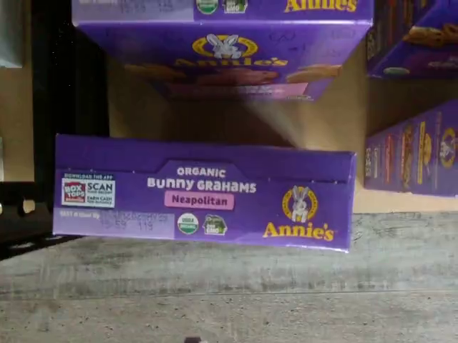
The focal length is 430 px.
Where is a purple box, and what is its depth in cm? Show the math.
Position in the image: (255, 196)
Endpoints: (55, 184), (352, 201)
Size in the image = √((352 - 55)² + (201 - 184)²) = 297 px
Physical size ≈ 13.4 cm
Distance = focal length · physical size / size in the image = 430 · 13.4 / 297 = 19.4 cm
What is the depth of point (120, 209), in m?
0.197
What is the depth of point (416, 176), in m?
0.250
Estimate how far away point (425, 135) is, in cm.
23.9
